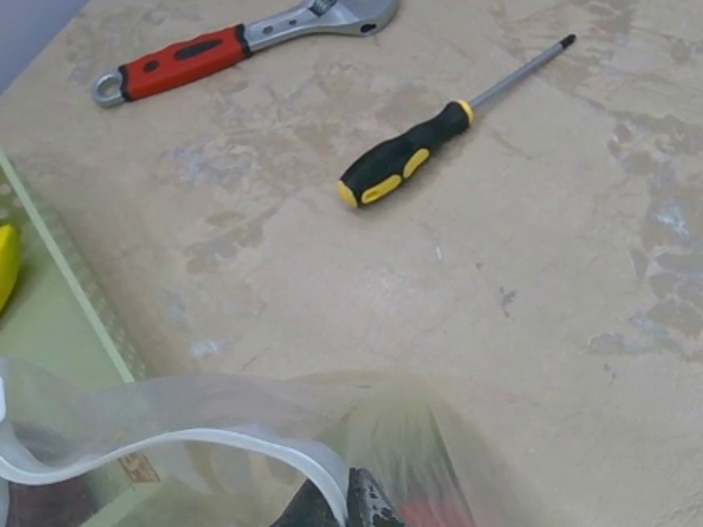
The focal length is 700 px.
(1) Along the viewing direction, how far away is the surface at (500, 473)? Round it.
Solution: 14 inches
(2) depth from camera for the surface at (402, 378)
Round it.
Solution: 16 inches
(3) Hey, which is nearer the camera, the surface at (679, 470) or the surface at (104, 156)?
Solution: the surface at (679, 470)
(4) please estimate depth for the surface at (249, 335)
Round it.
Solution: 17 inches
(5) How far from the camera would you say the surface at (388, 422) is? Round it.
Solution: 15 inches
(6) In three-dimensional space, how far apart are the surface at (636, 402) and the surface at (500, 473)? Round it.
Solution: 3 inches
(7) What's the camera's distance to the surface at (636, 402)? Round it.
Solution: 15 inches
